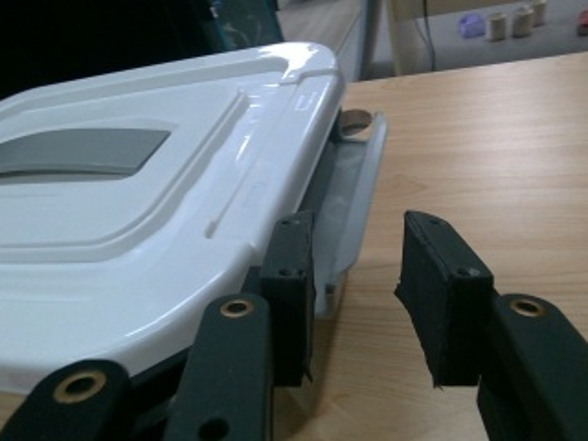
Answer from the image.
**Question:** Measure how much further back the surface at <548, 63> is relative to the surface at <498, 307>.
Options: 29 cm | 14 cm
**Answer:** 29 cm

**Question:** The surface at <572, 221> is how far from the camera?
Options: 23 cm | 108 cm | 50 cm
**Answer:** 23 cm

**Question:** What's the camera depth reading for the surface at <515, 41>?
Options: 335 cm | 175 cm
**Answer:** 175 cm

**Question:** Tell me the distance from the viewpoint to the surface at <372, 92>.
Options: 77 cm | 42 cm | 23 cm
**Answer:** 42 cm

**Question:** Compute the depth of the surface at <397, 39> in camera coordinates.
Options: 151 cm | 322 cm
**Answer:** 151 cm

